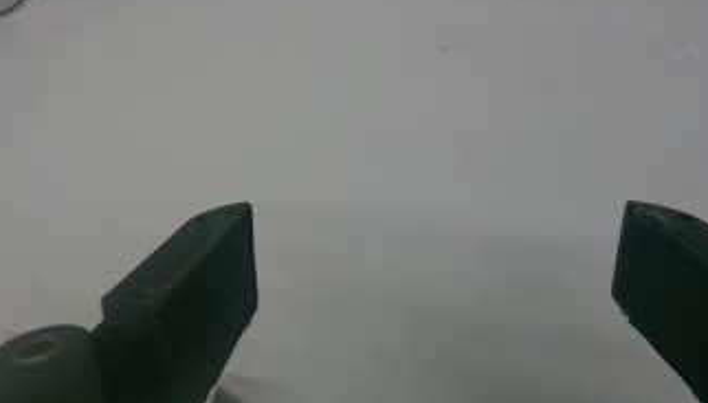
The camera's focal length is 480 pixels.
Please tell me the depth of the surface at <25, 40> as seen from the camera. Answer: About 11.1 in
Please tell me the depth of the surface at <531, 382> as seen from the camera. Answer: About 5.2 in
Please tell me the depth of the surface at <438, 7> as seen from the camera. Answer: About 9.3 in
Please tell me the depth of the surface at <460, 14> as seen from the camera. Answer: About 9.1 in
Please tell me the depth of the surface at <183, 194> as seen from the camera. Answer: About 7.7 in
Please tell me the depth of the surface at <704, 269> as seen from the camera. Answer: About 2.7 in
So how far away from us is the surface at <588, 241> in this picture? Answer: About 6.0 in
